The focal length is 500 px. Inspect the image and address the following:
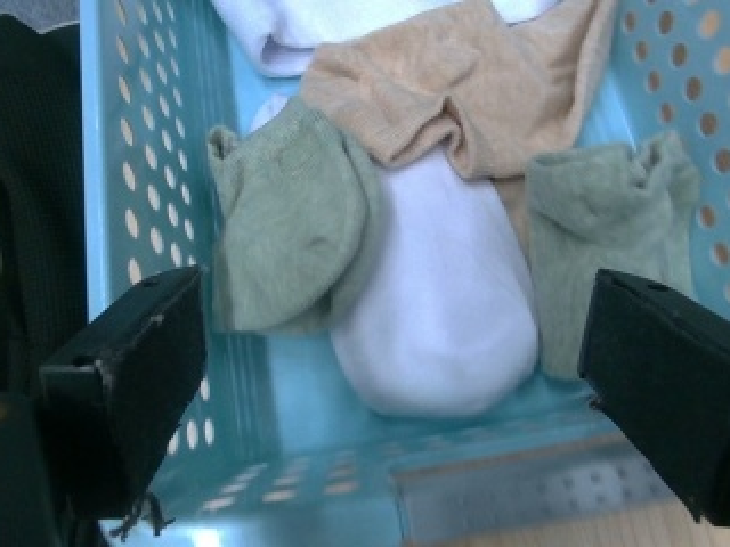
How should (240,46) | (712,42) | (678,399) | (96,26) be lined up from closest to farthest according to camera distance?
(678,399) < (96,26) < (712,42) < (240,46)

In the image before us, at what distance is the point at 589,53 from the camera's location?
20.6 centimetres

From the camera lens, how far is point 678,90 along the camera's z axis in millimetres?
194

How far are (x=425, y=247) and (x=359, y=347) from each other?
44mm

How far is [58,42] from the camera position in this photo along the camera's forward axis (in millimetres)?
285

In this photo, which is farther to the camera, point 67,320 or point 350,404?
point 67,320

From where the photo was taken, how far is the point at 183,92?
0.684ft

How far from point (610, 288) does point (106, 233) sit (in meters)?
0.116

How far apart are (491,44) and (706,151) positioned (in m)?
0.091

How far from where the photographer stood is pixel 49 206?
0.224 meters

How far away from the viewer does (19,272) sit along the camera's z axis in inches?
8.63

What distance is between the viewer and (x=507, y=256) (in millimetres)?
189

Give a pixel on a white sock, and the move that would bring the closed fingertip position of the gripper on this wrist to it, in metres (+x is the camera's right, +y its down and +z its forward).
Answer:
(443,283), offset (0.024, -0.003, 0.068)

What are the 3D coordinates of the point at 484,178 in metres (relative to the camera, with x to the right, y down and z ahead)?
(0.048, -0.038, 0.200)

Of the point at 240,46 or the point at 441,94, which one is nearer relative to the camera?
the point at 441,94

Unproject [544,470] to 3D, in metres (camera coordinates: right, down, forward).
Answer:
(0.040, 0.044, 0.111)

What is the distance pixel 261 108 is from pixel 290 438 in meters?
0.142

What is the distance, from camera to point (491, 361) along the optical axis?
17.5 centimetres
